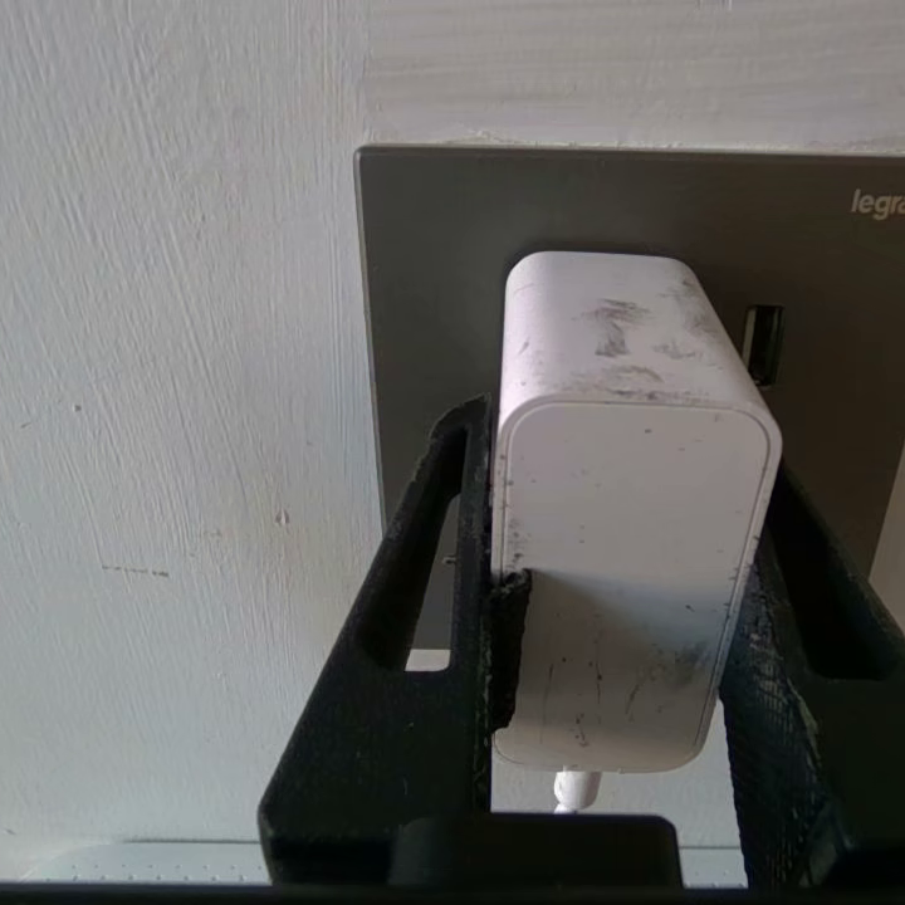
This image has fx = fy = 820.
Query: How long would a straight line from the white adapter @ (639, 435) to the dark grey wall socket @ (811, 236) be (cm)? No need to be exact. Answer in a sentence.
Result: In the real scene, the white adapter @ (639, 435) and the dark grey wall socket @ (811, 236) are separated by 6 cm, point to point.
Query: how long is the white adapter @ (639, 435) actually, not in the image
In cm, please. No need to be exact. Answer in a sentence.
Result: At full length, the white adapter @ (639, 435) measures close to 8 cm.
Query: What's the range from the camera to the dark grey wall socket @ (811, 236) (cm)? No need to be exact. Answer in a sentence.
Result: The dark grey wall socket @ (811, 236) lies at roughly 13 cm from the camera.
Query: For a 2 cm opening, is the white adapter @ (639, 435) narrow enough? Yes or no?
Result: No.
Query: For this image, determine the depth of the white adapter @ (639, 435). In cm, please. No need to be exact. Answer in a sentence.
Result: In camera coordinates, the white adapter @ (639, 435) has a depth of 9 cm.
